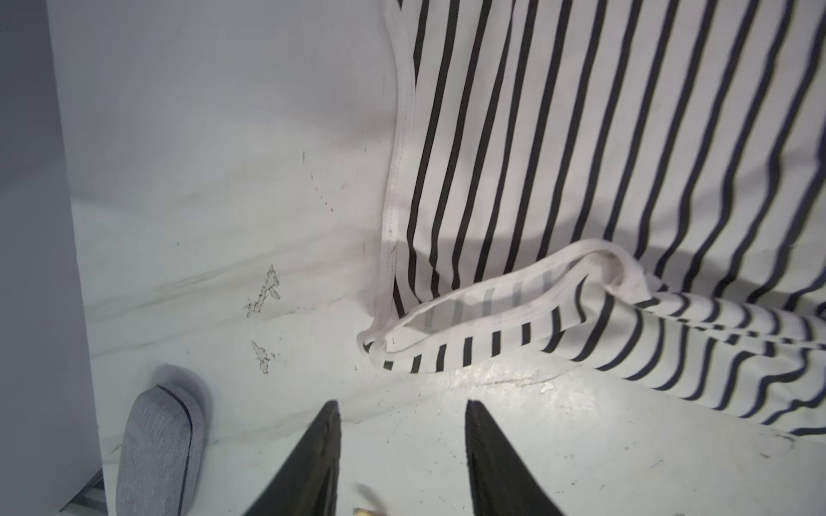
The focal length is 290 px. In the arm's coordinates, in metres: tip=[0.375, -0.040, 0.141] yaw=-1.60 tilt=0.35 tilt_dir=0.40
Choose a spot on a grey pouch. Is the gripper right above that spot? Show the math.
Grey pouch: at (156, 450)
Spot straight below the gripper: (428, 305)
Error right in the image ≈ -0.216 m
Error up in the image ≈ -0.113 m
Image right, in the arm's axes = (cos(yaw), sin(yaw)) = (cos(-1.60), sin(-1.60)) = (-0.029, -1.000)
Image up, in the arm's axes = (-sin(yaw), cos(yaw)) = (1.000, -0.029)
Move = error right * image right + error up * image up = -0.216 * (-0.029, -1.000) + (-0.113) * (1.000, -0.029) = (-0.107, 0.219) m
Target = tip + move = (0.375, -0.040) + (-0.107, 0.219) = (0.268, 0.179) m
Length of the move = sqrt((-0.107)^2 + 0.219^2) = 0.244 m
Lined up (within 0.02 m)? 0.244 >= 0.02, so no
